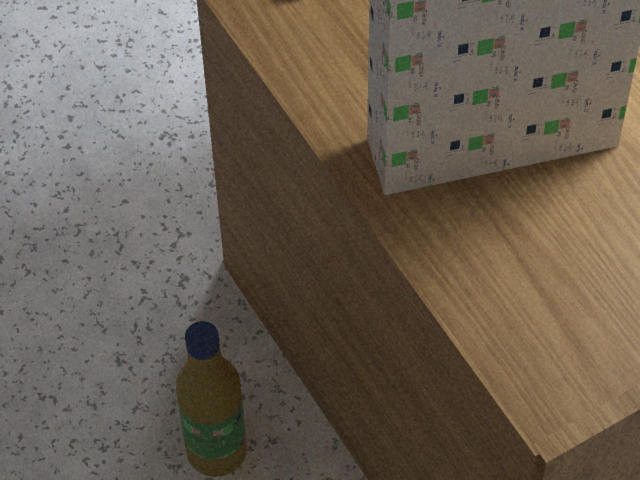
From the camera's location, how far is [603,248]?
1502 mm

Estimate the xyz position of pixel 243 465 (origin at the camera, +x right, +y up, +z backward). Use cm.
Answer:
(-7.5, -22.1, -191.1)

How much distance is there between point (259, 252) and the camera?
186.7cm

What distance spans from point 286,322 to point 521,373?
1.605 ft

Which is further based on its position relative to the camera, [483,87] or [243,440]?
[243,440]

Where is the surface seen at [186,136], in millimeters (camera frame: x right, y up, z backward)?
(-145, 112, -2116)

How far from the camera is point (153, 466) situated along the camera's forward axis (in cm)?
191.1

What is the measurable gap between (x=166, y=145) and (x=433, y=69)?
750mm

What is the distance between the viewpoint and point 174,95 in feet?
7.04

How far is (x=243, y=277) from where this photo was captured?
1.98 metres

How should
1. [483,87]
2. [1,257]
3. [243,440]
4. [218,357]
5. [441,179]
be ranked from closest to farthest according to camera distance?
1. [483,87]
2. [441,179]
3. [218,357]
4. [243,440]
5. [1,257]

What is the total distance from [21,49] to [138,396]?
0.46 metres

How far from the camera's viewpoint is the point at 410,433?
168.4 cm

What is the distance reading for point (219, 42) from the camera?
165.2 centimetres

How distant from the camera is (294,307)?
6.051ft

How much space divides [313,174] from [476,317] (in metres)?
0.20

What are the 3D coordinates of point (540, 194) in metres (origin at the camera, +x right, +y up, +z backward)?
(0.173, 0.036, -1.529)

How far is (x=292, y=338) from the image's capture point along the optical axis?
1909 millimetres

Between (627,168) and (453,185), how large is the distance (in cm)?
13.9

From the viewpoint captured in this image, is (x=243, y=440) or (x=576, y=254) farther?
(x=243, y=440)

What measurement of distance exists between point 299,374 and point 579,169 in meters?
0.51

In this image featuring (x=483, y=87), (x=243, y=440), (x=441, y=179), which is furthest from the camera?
(x=243, y=440)

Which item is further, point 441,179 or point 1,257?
point 1,257
